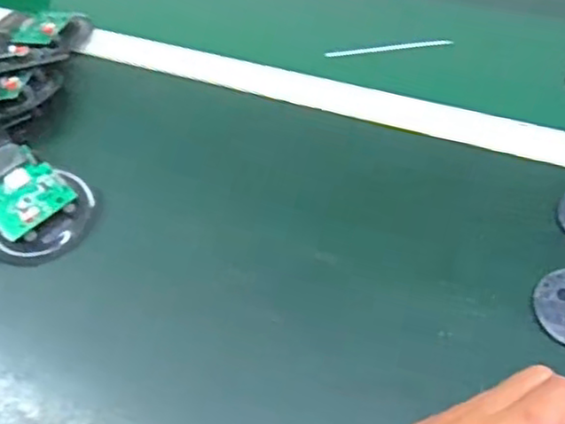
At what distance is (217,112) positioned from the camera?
62.7 cm

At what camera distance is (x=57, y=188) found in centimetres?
53.3

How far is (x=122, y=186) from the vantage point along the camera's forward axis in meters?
0.561

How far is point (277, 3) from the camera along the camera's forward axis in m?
1.030

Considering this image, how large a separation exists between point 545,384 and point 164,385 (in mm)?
248

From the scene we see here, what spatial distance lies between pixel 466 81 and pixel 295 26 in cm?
30.1

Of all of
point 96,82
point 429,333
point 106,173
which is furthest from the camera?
point 96,82

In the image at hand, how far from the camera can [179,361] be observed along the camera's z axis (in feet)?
1.459

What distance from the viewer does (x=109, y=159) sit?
0.584 meters

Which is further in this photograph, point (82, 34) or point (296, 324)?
point (82, 34)

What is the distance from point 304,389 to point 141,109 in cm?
32.5

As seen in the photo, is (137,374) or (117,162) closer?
(137,374)

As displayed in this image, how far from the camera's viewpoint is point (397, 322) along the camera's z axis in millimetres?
448

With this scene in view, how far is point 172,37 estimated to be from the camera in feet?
3.457

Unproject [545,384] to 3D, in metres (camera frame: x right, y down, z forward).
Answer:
(0.124, 0.082, 0.297)

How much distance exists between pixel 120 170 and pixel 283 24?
56.2 centimetres

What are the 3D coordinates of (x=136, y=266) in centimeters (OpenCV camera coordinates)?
(-11.4, 4.2, 50.4)

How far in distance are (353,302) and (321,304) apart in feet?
0.077

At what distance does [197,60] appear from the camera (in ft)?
2.339

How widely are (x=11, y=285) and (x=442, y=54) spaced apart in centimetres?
80.9

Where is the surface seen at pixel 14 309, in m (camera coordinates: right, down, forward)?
(-0.202, 0.073, 0.493)

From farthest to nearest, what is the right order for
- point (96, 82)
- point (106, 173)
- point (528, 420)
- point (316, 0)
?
point (316, 0)
point (96, 82)
point (106, 173)
point (528, 420)
